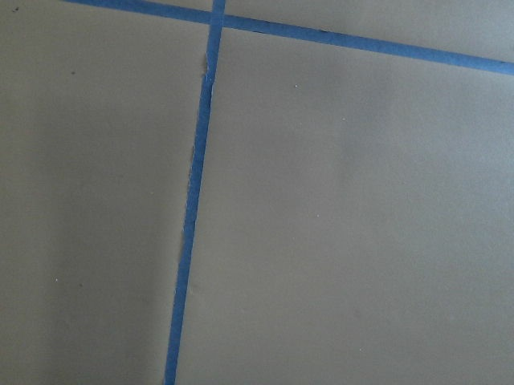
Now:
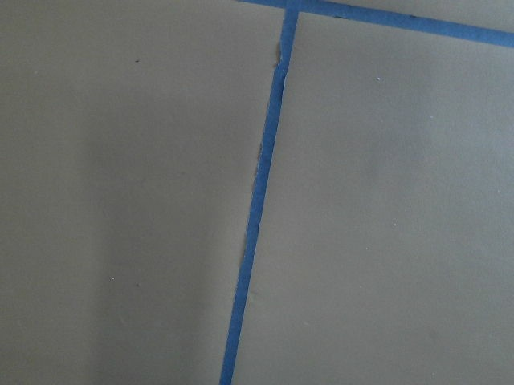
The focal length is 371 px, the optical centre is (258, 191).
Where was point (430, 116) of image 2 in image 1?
[343, 118]
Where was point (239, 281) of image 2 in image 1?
[179, 275]
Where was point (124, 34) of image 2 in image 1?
[60, 48]
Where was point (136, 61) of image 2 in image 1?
[72, 73]
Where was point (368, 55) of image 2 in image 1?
[285, 65]
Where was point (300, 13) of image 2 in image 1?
[223, 28]
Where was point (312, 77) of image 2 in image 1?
[236, 85]
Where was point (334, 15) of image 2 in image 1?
[253, 30]
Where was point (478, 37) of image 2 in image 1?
[379, 48]
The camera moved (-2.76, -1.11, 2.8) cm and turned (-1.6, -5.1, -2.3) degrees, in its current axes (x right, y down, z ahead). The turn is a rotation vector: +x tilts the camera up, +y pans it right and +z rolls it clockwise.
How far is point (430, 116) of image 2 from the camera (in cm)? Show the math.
Same point in image 1: (343, 118)
Lens distortion: small
With the camera's turn undone = (343, 118) rotated by (1.6, 5.1, 2.3) degrees = (382, 109)
Parallax in x = 382 - 430 = -48 px
Pixels from centre = 382 - 258 = 124 px
Depth = (focal length * move right - pixels from centre * move ahead) / parallax = (371 * (-2.76) - 124 * 2.8) / (-48) = (-1023.96 - 347.2) / (-48) = -1371.16 / (-48) = 28.6 cm
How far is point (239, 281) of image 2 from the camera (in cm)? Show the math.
Same point in image 1: (179, 275)
Lens distortion: small
With the camera's turn undone = (179, 275) rotated by (1.6, 5.1, 2.3) degrees = (210, 260)
Parallax in x = 210 - 239 = -29 px
Pixels from centre = 210 - 258 = -48 px
Depth = (focal length * move right - pixels from centre * move ahead) / parallax = (371 * (-2.76) - (-48) * 2.8) / (-29) = (-1023.96 - (-134.4)) / (-29) = -889.56 / (-29) = 30.7 cm
